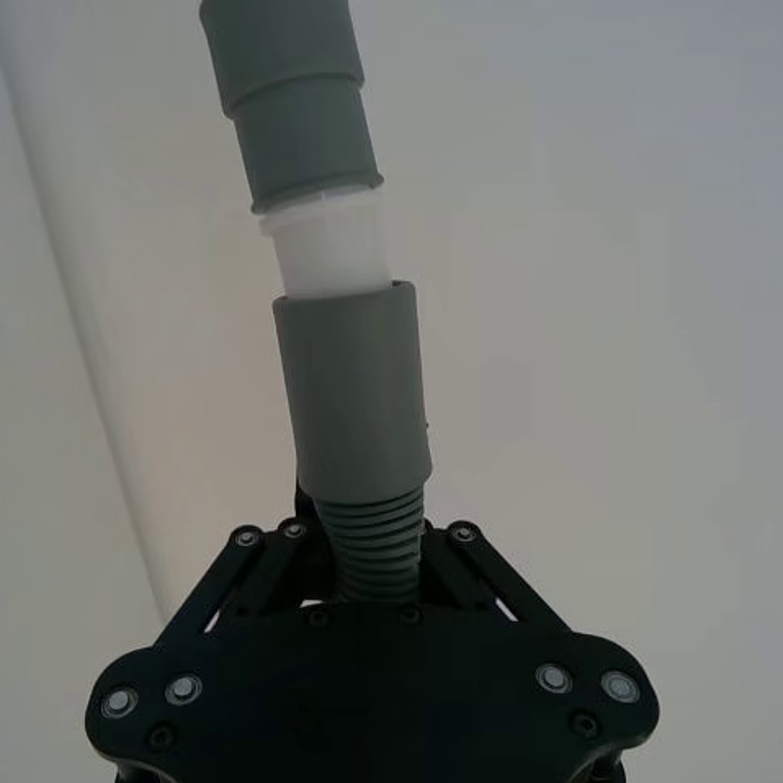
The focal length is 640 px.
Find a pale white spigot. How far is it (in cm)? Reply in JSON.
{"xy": [326, 246], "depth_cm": 13.0}
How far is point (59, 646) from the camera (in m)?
0.247
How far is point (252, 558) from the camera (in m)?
0.144
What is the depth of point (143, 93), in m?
0.303
